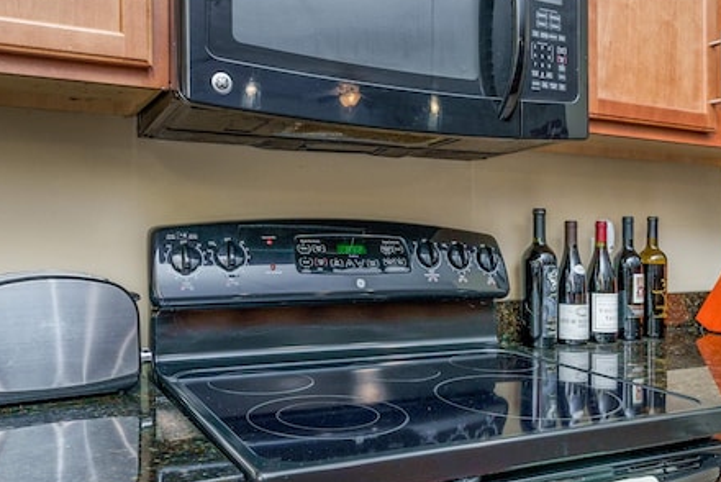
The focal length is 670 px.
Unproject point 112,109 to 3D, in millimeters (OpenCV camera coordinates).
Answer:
(-431, -229, 1177)

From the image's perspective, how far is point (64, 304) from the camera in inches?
40.3

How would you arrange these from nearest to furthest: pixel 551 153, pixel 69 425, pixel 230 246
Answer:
pixel 69 425 < pixel 230 246 < pixel 551 153

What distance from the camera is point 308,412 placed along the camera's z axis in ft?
3.09

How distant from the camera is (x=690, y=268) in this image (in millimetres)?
1877

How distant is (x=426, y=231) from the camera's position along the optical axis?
1.42 m

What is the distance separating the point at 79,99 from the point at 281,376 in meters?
0.57

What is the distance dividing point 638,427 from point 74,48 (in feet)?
2.98

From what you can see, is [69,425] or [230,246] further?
[230,246]

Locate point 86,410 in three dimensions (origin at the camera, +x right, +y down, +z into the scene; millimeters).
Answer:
(-393, 243, 968)

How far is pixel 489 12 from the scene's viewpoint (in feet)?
3.76

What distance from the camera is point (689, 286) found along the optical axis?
1868mm

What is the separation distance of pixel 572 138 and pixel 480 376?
0.47 m

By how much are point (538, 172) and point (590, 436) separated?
0.92m

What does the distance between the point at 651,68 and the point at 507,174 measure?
0.39 meters

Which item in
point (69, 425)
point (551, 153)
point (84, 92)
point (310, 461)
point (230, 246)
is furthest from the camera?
point (551, 153)

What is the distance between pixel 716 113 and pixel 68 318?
4.46 ft

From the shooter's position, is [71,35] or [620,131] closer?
[71,35]

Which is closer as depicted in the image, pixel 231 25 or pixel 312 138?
pixel 231 25

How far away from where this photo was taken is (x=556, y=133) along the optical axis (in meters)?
1.22

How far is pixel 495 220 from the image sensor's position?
5.22 ft

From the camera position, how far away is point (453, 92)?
44.1 inches

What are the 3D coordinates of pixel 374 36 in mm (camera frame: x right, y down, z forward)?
(22, -323, 1066)
